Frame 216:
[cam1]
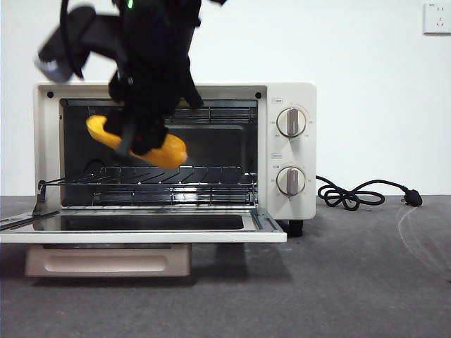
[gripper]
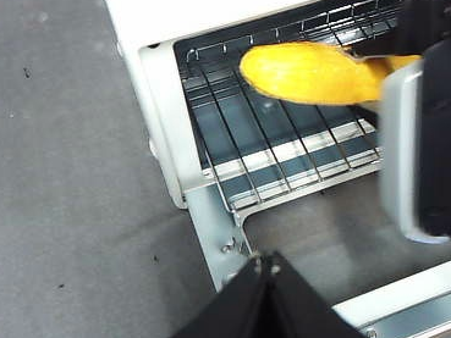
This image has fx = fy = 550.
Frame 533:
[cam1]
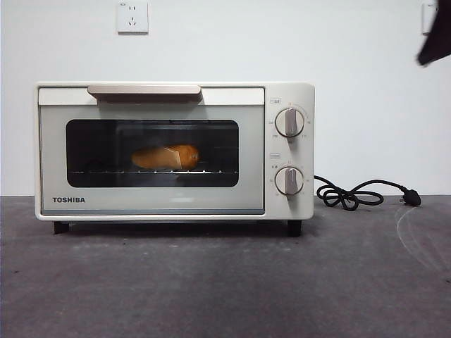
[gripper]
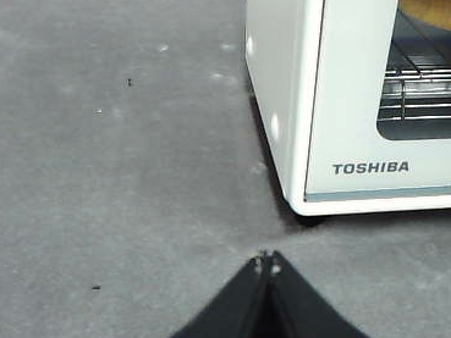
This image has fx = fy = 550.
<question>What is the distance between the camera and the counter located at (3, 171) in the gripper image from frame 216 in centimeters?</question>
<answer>About 50.9 cm.</answer>
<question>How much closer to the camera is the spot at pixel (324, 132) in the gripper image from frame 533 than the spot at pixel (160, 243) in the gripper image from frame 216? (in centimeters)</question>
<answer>18.5 cm.</answer>
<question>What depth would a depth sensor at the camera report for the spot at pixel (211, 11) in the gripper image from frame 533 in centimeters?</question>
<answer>About 64.7 cm.</answer>
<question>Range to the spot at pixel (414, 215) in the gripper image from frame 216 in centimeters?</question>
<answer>About 18.7 cm.</answer>
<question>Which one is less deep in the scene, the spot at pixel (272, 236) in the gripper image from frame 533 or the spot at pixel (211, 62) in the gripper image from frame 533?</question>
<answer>The spot at pixel (272, 236) in the gripper image from frame 533.</answer>
